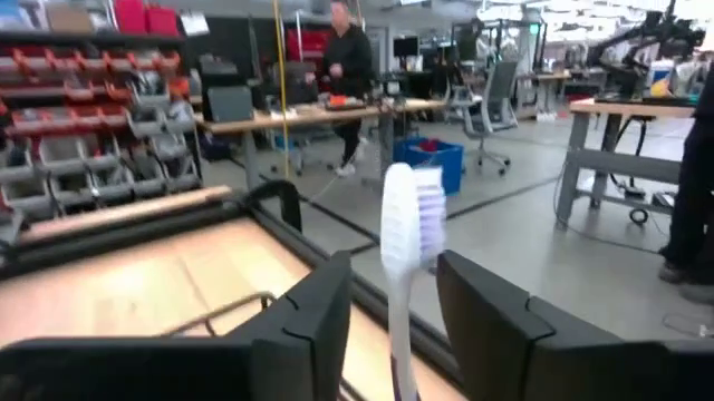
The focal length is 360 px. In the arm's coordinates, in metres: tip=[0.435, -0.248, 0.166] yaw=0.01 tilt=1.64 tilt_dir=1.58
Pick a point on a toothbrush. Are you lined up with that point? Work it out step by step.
Toothbrush: at (403, 223)
Going straight down, the gripper lands at: (393, 272)
Error right in the image ≈ 0.004 m
Error up in the image ≈ 0.007 m
Image right, in the arm's axes = (cos(yaw), sin(yaw)) = (cos(0.01), sin(0.01)) = (1.000, 0.010)
Image up, in the arm's axes = (-sin(yaw), cos(yaw)) = (-0.010, 1.000)
Move = error right × image right + error up × image up = 0.004 × (1.000, 0.010) + 0.007 × (-0.010, 1.000) = (0.004, 0.007) m
Target = tip + move = (0.435, -0.248) + (0.004, 0.007) = (0.439, -0.241) m
Length of the move = √(0.004² + 0.007²) = 0.008 m
Lined up (within 0.02 m)? 0.008 < 0.02, so yes
